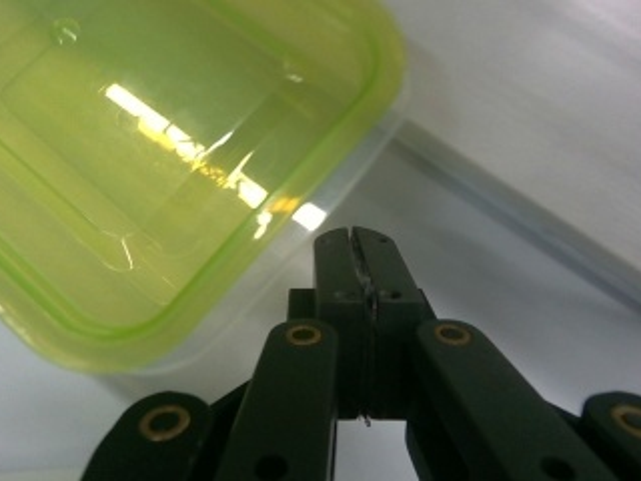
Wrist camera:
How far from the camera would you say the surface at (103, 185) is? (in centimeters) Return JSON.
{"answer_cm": 14.8}
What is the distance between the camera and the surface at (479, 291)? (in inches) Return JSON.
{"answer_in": 5.7}
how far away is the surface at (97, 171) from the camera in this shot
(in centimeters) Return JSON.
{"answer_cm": 15.0}
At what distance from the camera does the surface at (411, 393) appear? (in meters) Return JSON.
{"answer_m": 0.075}
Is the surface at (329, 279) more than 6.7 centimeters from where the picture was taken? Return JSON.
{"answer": true}
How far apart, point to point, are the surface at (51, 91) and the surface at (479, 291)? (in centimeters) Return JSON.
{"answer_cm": 16.8}
